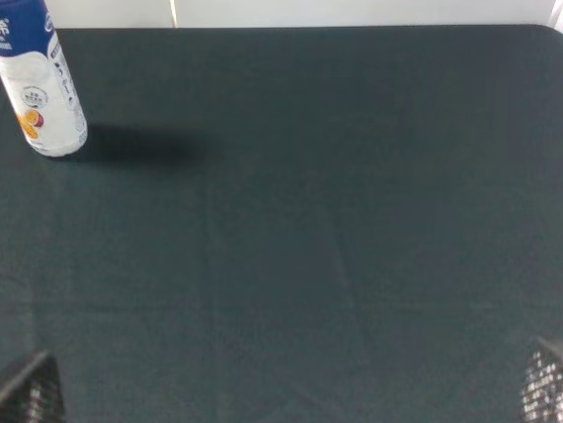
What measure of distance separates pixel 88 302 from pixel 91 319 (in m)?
0.014

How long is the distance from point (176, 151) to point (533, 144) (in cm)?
31.4

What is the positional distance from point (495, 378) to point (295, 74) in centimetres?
34.3

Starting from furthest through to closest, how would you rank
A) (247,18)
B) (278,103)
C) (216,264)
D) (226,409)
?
(247,18) > (278,103) > (216,264) > (226,409)

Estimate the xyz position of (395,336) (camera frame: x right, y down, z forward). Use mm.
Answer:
(77, 84, 408)

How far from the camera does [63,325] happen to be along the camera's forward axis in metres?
0.405

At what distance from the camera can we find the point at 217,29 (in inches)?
25.56

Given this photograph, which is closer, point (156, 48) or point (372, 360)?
point (372, 360)

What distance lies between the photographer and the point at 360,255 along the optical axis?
45.2cm

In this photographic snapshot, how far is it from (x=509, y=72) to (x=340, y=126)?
0.192 m

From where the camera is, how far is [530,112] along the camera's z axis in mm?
571

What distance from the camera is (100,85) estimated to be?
1.897 feet

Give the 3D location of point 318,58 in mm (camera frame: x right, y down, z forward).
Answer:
(37, -155, 619)

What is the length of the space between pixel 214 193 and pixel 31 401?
0.390m

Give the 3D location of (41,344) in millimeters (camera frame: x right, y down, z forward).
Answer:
(-158, 87, 395)

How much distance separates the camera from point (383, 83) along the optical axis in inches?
23.39

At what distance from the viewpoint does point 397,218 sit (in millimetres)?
478

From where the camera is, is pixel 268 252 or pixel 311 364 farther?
pixel 268 252

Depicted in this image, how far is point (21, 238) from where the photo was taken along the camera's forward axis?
453mm

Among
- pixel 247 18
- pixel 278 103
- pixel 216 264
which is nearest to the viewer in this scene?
pixel 216 264

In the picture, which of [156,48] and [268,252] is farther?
[156,48]

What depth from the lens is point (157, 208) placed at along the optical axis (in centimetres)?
47.7

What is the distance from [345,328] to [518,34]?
0.422 metres
